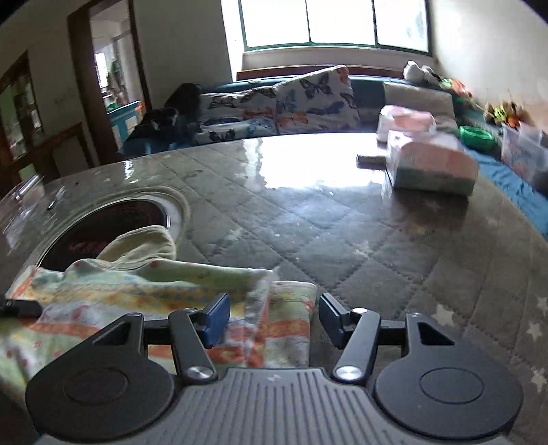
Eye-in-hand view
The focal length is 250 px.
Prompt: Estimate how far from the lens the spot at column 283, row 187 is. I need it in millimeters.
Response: About 324 millimeters

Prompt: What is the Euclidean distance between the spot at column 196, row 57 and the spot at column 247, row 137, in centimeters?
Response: About 92.0 centimeters

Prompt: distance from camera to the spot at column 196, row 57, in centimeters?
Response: About 159.8 centimeters

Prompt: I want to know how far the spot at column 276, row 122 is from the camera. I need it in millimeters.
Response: About 1631 millimeters

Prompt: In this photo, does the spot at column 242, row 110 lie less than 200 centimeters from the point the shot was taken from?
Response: Yes

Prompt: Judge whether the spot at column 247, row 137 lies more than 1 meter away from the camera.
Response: Yes

